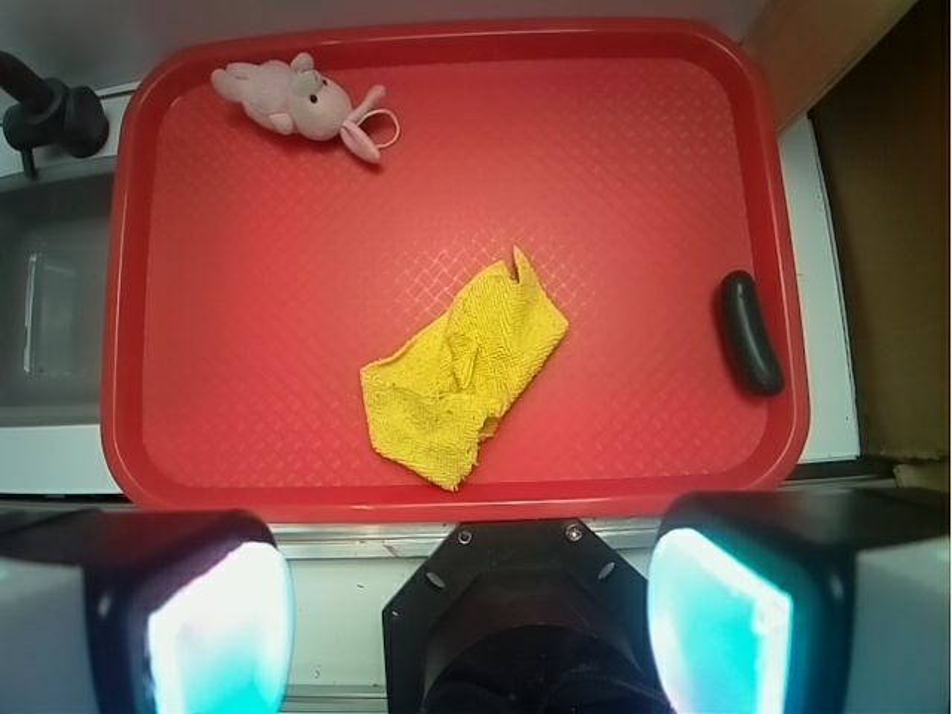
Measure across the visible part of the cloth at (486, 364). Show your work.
Real span ≈ 13.1 cm
Opposite edges: (379, 453), (557, 307)
Span in the image = √((557 - 379)² + (453 - 307)²) = 230 px
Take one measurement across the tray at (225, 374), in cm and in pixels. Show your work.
Real span ≈ 40.7 cm
Opposite edges: (109, 281), (792, 262)
Span in the image = √((792 - 109)² + (281 - 262)²) = 683 px
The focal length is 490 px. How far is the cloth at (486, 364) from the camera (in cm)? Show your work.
Depth = focal length × real span / span in the image = 490 × 13.1 / 230 = 27.9 cm
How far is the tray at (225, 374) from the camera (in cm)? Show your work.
Depth = focal length × real span / span in the image = 490 × 40.7 / 683 = 29.2 cm
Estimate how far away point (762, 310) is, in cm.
28.5
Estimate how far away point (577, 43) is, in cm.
30.1
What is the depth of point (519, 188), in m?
0.30
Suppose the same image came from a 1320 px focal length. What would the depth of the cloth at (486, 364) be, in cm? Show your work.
Depth = focal length × real span / span in the image = 1320 × 13.1 / 230 = 75.2 cm
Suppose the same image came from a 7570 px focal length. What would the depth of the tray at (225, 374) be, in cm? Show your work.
Depth = focal length × real span / span in the image = 7570 × 40.7 / 683 = 451.1 cm
